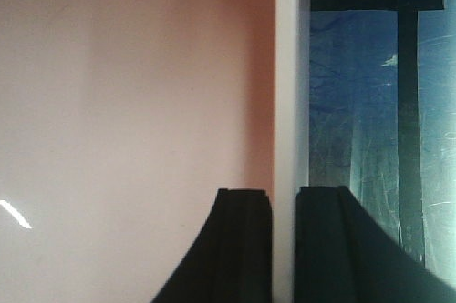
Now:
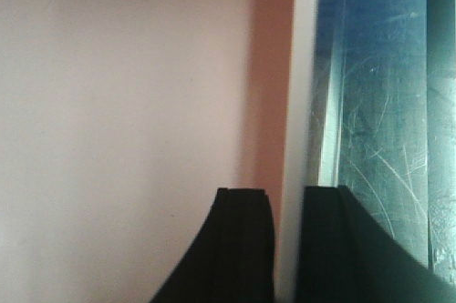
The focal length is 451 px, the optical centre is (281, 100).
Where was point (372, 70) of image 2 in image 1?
[360, 121]
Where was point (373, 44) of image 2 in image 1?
[360, 103]
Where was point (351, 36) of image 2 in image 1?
[344, 98]
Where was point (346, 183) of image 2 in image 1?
hidden
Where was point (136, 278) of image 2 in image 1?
hidden
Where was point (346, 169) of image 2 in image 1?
hidden
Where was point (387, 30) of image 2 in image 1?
[370, 94]
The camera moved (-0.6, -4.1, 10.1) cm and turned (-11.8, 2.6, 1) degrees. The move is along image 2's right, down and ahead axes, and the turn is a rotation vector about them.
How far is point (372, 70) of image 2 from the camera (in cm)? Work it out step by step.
In image 1: (360, 121)
Lens distortion: small
With the camera's turn undone = (360, 121) rotated by (11.8, -2.6, -1) degrees = (339, 26)
Disparity in y = 26 - 70 = -44 px
Pixels from centre = 26 - 100 = -74 px
Depth = (focal length * move down - pixels from centre * move ahead) / disparity = (451 * (-4.1) - (-74) * 10.1) / (-44) = (-1849.1 - (-747.4)) / (-44) = -1101.7 / (-44) = 25.0 cm
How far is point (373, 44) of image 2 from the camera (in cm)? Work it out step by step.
In image 1: (360, 103)
Lens distortion: small
With the camera's turn undone = (360, 103) rotated by (11.8, -2.6, -1) degrees = (340, 8)
Disparity in y = 8 - 44 = -36 px
Pixels from centre = 8 - 100 = -92 px
Depth = (focal length * move down - pixels from centre * move ahead) / disparity = (451 * (-4.1) - (-92) * 10.1) / (-36) = (-1849.1 - (-929.2)) / (-36) = -919.9 / (-36) = 25.6 cm
